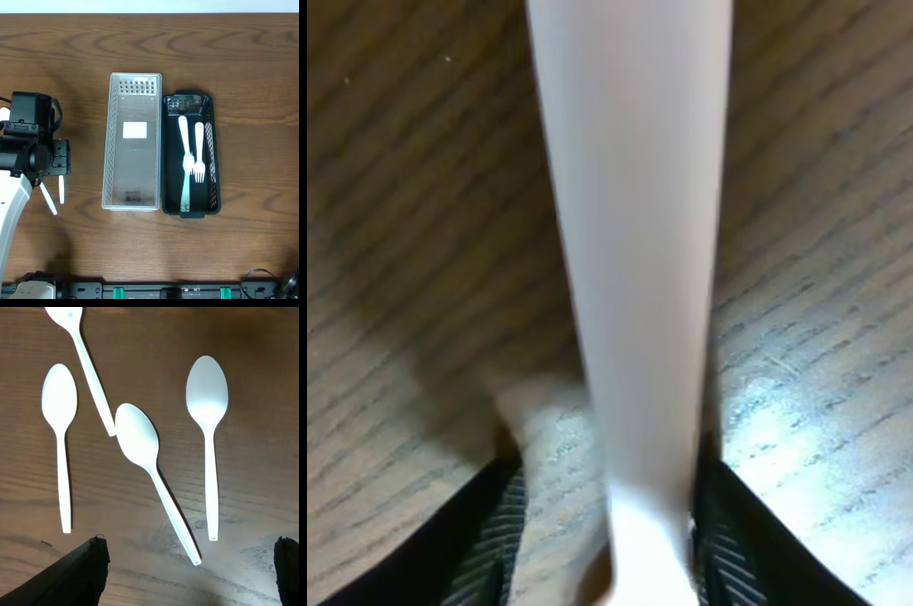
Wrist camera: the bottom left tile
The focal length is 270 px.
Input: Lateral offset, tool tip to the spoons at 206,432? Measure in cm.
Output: 1.7 centimetres right.
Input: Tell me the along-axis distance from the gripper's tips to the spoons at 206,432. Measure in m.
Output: 0.161 metres.
